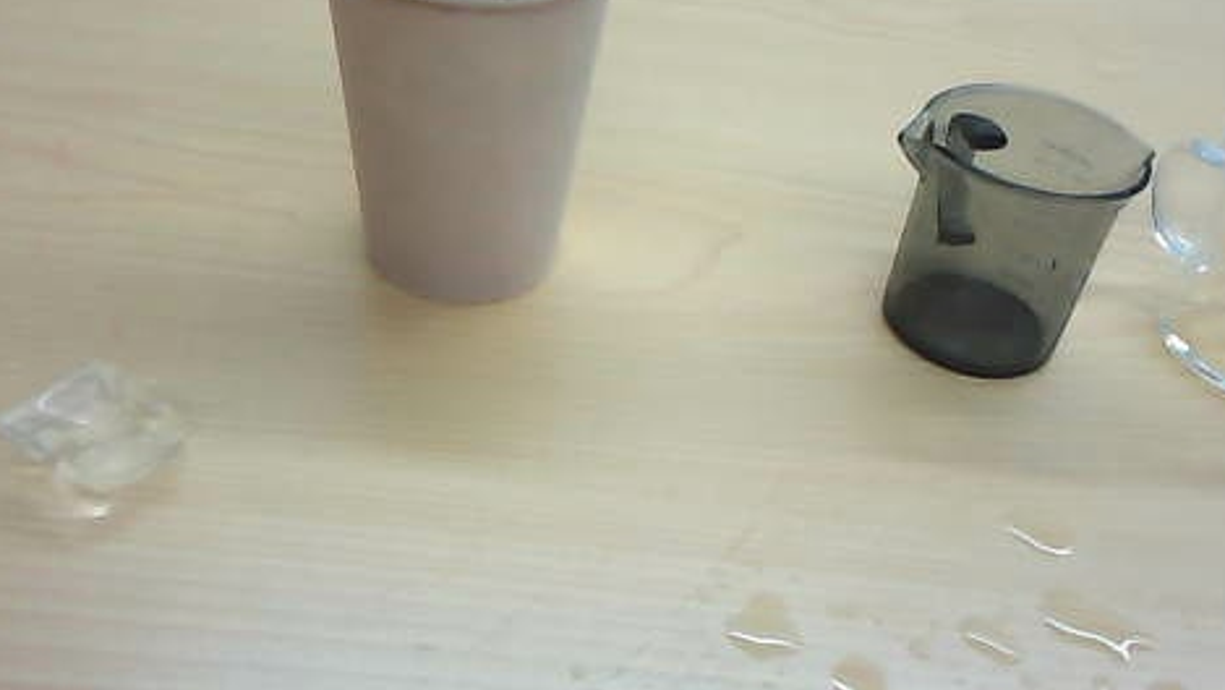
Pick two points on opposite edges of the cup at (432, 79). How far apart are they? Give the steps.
Physical size ≈ 6.0 cm
Endpoints: (337, 56), (581, 115)
Size in the image = sqrt((581 - 337)^2 + (115 - 56)^2) = 251 px
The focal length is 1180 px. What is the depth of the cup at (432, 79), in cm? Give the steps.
Depth = focal length * physical size / size in the image = 1180 * 6.0 / 251 = 28.2 cm
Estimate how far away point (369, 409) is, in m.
0.284
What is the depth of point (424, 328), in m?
0.311
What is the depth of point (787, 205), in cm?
38.1
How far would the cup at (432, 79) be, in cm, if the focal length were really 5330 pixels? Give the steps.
Depth = focal length * physical size / size in the image = 5330 * 6.0 / 251 = 127.4 cm
